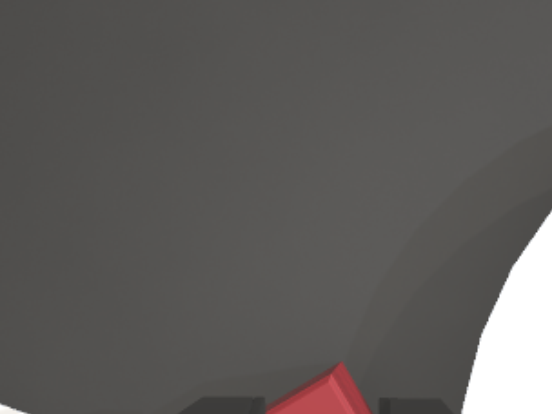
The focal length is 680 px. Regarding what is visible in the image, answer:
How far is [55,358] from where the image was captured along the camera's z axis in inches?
5.55

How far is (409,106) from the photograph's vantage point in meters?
0.130

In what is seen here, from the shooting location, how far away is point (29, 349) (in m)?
0.142

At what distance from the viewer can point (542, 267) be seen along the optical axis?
10.8cm

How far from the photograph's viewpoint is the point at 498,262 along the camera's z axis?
4.86 inches

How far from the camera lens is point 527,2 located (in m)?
0.126

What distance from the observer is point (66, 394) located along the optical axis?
140mm

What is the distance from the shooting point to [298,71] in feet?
0.442

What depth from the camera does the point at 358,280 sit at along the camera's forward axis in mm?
129
